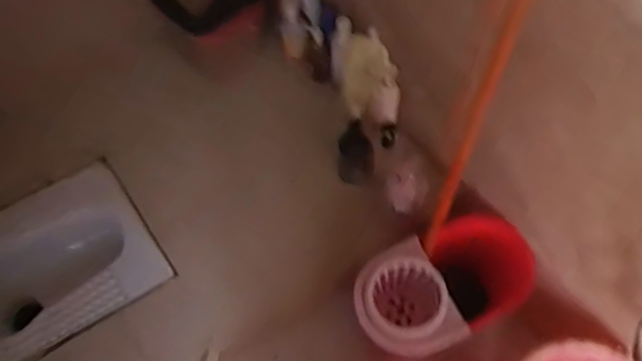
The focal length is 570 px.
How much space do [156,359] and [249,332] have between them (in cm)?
22.2

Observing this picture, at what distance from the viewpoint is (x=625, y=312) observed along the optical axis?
1.05m

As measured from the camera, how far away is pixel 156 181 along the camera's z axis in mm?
1434

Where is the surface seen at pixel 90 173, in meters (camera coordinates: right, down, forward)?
(-0.551, -0.014, 1.412)

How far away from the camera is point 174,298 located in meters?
1.35

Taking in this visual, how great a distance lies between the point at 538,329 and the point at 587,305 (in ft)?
0.36

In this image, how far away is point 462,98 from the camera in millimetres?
1014

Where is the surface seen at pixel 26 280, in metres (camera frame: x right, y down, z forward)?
(-0.705, 0.242, 1.406)

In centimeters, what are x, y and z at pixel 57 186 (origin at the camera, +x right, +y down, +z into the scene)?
(-61.3, 1.6, 137.5)

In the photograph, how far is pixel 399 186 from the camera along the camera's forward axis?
1237mm

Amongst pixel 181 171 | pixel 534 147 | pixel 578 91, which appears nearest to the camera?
pixel 578 91

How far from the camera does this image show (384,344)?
45.04 inches

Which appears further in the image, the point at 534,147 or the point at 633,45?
the point at 534,147

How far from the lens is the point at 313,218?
1.43 metres

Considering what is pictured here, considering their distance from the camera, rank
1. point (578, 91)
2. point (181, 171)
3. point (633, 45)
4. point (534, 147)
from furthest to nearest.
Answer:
point (181, 171) → point (534, 147) → point (578, 91) → point (633, 45)

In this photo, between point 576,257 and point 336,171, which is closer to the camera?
point 576,257

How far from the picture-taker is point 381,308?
3.994 feet

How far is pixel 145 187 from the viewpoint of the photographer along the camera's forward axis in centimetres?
143.8

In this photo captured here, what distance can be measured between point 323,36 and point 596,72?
76.5 centimetres

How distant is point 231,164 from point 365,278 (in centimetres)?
46.7

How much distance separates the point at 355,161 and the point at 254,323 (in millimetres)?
470

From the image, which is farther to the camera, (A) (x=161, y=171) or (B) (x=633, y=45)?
(A) (x=161, y=171)

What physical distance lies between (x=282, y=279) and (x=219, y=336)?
0.20 m
